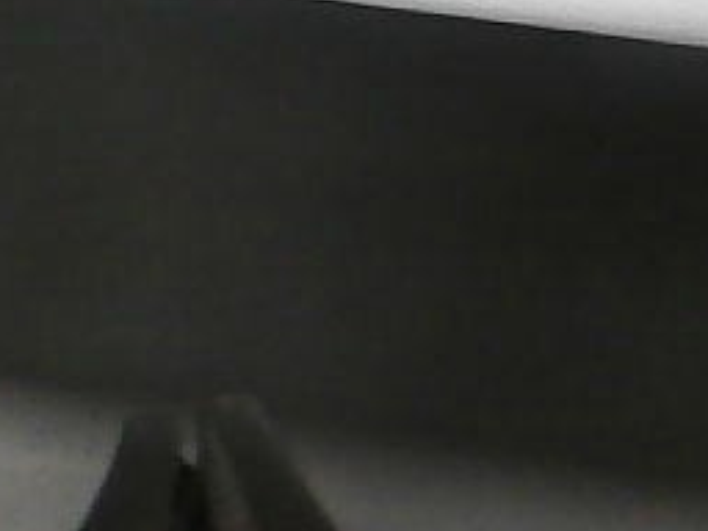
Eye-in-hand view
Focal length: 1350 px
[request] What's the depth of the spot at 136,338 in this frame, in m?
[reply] Approx. 1.025 m
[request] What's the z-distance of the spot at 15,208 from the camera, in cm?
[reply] Approx. 103.8 cm
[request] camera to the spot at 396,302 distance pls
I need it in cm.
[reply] Approx. 104.4 cm
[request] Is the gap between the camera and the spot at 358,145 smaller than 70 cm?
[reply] No
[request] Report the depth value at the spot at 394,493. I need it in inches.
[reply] Approx. 39.9 in
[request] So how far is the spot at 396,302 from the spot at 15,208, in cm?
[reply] Approx. 30.5 cm
